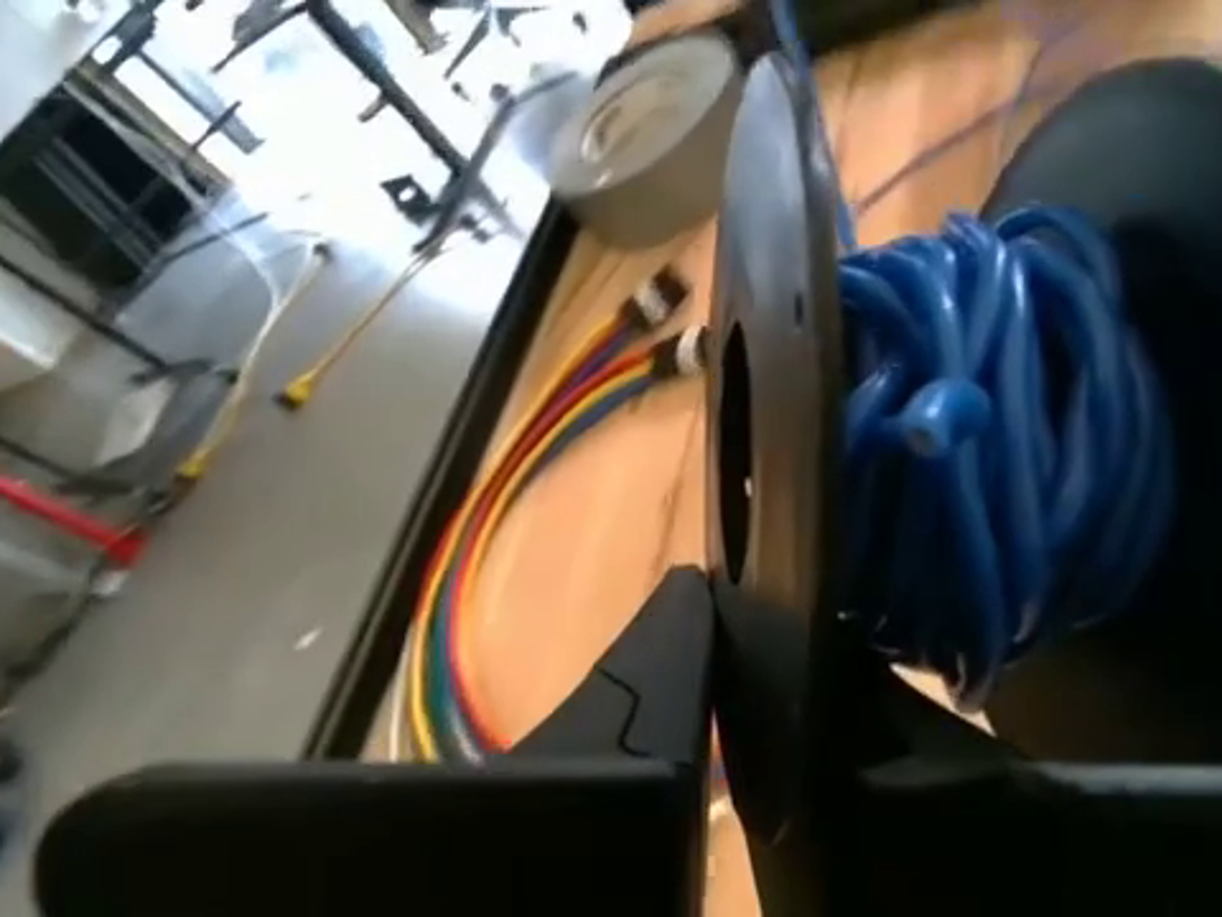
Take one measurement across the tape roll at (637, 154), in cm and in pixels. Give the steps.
Physical size ≈ 12.6 cm
Opposite edges: (581, 222), (736, 67)
Size in the image = √((736 − 581)² + (222 − 67)²) = 219 px
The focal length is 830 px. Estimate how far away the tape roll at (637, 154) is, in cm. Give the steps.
Depth = focal length × physical size / size in the image = 830 × 12.6 / 219 = 47.8 cm
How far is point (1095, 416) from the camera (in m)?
0.086
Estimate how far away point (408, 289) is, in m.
2.719
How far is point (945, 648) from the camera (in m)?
0.088
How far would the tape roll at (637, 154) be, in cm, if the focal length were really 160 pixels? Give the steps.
Depth = focal length × physical size / size in the image = 160 × 12.6 / 219 = 9.2 cm
